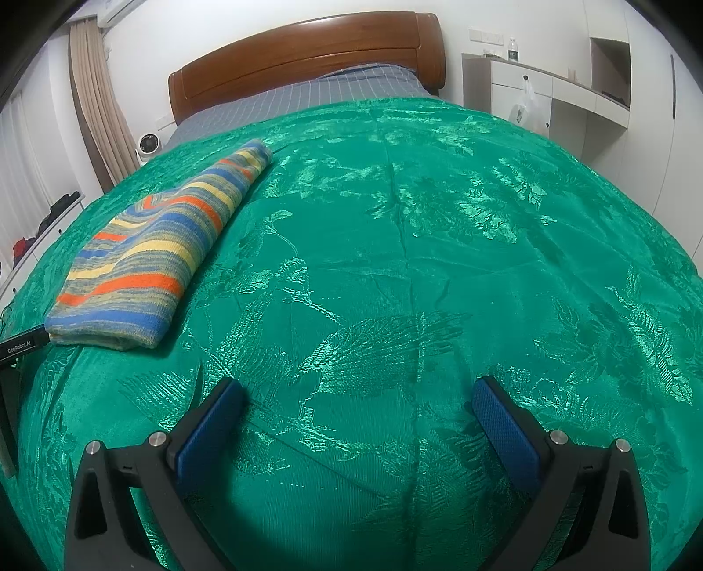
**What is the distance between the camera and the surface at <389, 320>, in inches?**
About 4.4 in.

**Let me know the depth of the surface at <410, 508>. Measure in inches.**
About 2.5 in.

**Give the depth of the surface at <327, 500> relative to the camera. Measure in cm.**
About 6.8 cm.

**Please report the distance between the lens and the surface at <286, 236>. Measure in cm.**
About 16.3 cm.

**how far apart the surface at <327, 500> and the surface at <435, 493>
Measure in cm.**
About 3.5 cm.

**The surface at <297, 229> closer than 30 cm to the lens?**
Yes.

